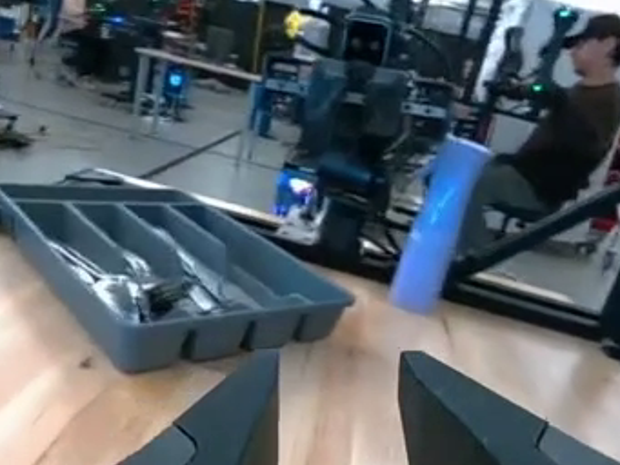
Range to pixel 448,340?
0.608 m.
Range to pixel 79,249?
0.576 m.
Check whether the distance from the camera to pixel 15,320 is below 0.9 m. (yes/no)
Yes.
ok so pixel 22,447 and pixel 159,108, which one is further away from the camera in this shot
Pixel 159,108.
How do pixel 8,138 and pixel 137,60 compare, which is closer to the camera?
Pixel 8,138.
